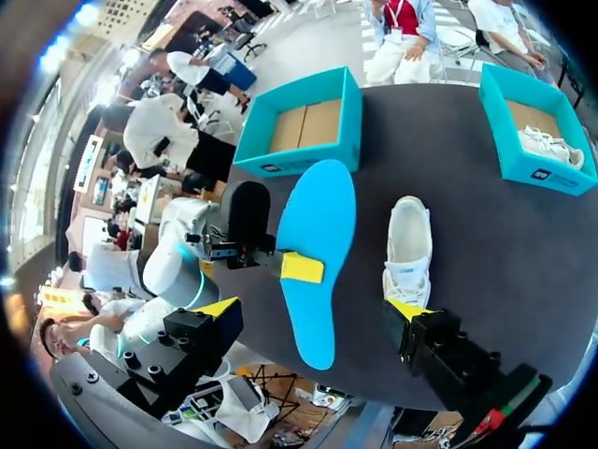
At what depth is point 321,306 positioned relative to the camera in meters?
0.195

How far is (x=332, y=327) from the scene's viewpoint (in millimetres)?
193

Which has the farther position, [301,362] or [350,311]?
[301,362]

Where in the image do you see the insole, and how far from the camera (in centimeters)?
(322, 215), 19.9 centimeters

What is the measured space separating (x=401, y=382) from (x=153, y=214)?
2654 millimetres

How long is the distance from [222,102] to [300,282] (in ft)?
12.826

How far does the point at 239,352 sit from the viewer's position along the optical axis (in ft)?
2.574

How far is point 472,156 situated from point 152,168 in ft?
10.634

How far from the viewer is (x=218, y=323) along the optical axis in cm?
7.7

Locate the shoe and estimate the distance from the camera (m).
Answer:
[408,238], 0.360 m

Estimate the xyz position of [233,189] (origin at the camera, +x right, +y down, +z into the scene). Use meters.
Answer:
(-0.096, -0.049, 0.219)

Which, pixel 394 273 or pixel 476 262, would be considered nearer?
pixel 394 273

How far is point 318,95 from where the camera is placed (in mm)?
571

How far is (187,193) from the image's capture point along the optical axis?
80.21 inches

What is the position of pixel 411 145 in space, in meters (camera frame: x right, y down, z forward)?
(0.265, -0.227, 0.445)

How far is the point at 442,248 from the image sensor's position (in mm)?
384

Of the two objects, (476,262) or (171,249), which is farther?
(476,262)

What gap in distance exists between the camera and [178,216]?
10.96 inches

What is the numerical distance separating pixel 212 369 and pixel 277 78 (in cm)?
299.7
